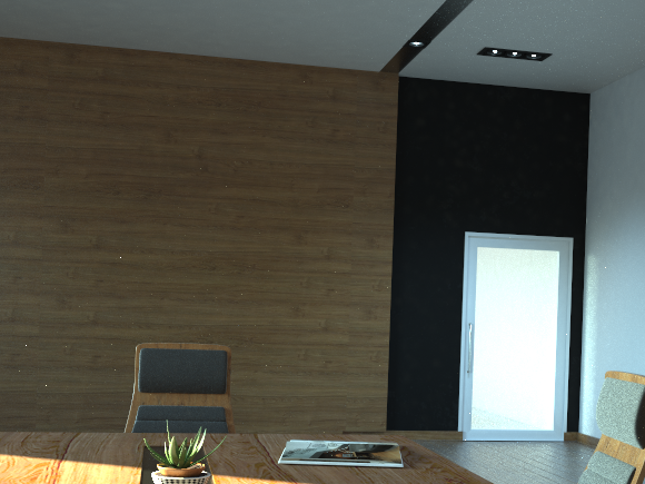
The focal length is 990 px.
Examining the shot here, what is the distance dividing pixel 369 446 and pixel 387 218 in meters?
6.76

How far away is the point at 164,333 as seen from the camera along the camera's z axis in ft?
31.2

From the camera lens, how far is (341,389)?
975 cm

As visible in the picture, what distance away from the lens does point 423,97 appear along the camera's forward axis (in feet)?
33.4

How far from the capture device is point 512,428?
10.1 meters

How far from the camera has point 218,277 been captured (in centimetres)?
963

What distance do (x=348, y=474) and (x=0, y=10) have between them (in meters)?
6.89

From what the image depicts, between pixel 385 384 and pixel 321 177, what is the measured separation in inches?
85.2

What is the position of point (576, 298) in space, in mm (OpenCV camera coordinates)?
(2703, 601, 10323)

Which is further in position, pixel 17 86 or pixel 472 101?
pixel 472 101

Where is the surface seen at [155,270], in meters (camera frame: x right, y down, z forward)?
(-1.59, 0.28, 9.54)

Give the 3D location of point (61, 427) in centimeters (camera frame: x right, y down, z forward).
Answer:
(-244, 174, 930)

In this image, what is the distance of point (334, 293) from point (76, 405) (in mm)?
2677

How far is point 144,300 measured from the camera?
9.51 m

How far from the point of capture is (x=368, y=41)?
896 centimetres

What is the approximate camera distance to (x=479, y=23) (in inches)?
325

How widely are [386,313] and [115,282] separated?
265 cm

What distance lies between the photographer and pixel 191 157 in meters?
9.67

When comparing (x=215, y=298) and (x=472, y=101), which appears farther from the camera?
(x=472, y=101)

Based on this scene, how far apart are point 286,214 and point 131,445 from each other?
6495 millimetres

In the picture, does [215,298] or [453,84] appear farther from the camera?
[453,84]
